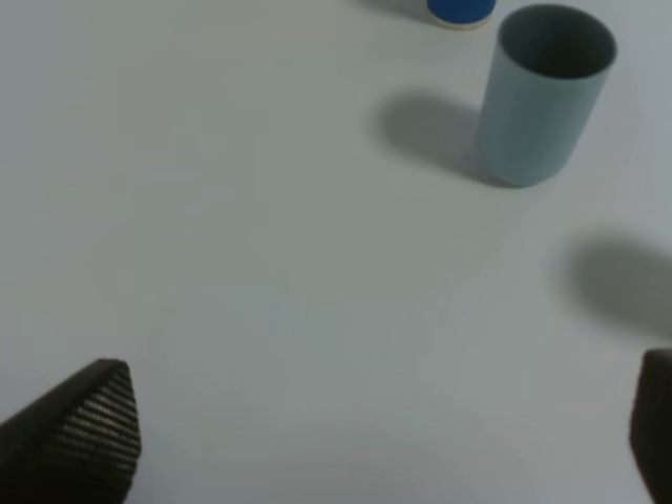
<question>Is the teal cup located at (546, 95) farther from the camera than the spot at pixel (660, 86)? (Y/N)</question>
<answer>N</answer>
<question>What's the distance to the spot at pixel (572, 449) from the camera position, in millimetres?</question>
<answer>345 millimetres</answer>
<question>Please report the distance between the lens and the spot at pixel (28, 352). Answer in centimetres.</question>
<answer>37.4 centimetres</answer>
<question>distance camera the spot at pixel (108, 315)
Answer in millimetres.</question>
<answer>387 millimetres</answer>
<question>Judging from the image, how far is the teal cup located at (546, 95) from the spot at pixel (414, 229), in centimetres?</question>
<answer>11.5 centimetres</answer>
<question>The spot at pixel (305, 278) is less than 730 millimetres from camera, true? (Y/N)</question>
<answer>Y</answer>
